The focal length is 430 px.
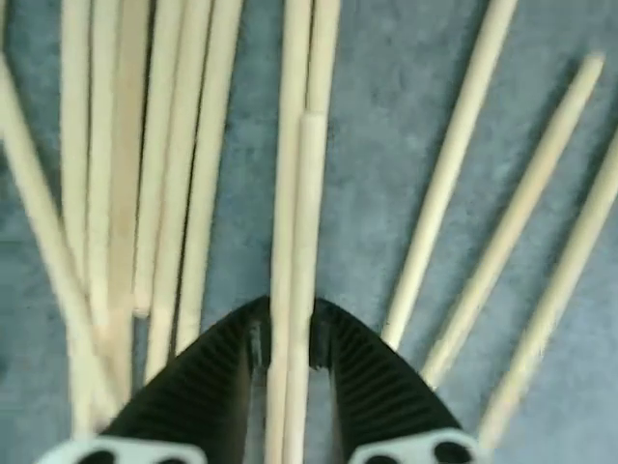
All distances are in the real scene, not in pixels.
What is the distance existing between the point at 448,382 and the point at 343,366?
0.056m

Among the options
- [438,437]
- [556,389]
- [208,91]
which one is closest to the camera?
[438,437]

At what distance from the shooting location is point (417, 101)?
115 millimetres

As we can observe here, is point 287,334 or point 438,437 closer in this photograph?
point 438,437

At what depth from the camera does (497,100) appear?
0.373 feet

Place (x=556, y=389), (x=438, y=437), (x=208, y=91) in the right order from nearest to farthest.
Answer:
(x=438, y=437) < (x=208, y=91) < (x=556, y=389)

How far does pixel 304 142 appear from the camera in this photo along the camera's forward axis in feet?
0.377

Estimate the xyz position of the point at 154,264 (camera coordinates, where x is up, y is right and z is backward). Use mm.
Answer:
(-9, -49, -128)

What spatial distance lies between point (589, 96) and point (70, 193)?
0.461 ft

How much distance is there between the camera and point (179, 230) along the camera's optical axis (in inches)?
4.88

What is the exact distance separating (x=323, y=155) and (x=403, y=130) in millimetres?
22

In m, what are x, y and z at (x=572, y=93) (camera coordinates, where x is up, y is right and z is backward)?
(0.036, 0.064, -0.112)

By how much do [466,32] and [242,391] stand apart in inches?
4.05

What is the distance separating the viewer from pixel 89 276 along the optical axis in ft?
0.417

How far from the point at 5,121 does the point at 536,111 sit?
0.452 feet

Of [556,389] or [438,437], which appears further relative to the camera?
[556,389]

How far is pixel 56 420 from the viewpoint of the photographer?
0.146m

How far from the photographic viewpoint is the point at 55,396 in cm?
14.3

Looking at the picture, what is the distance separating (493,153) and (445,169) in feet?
0.049

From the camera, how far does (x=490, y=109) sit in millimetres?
114

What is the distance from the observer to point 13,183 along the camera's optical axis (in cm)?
11.9

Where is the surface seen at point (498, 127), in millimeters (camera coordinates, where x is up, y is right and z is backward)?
(28, 47, -116)
